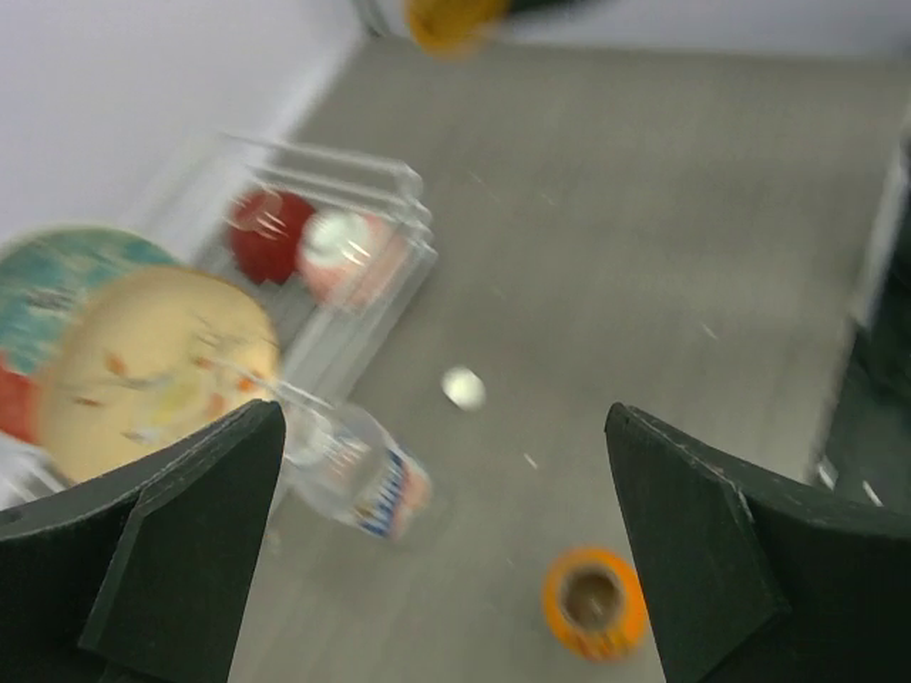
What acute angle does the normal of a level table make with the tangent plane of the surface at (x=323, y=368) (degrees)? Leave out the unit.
86

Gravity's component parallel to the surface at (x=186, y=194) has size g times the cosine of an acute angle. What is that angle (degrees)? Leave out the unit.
4

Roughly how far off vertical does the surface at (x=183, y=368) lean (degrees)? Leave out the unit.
10

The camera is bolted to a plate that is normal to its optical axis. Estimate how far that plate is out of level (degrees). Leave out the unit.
34

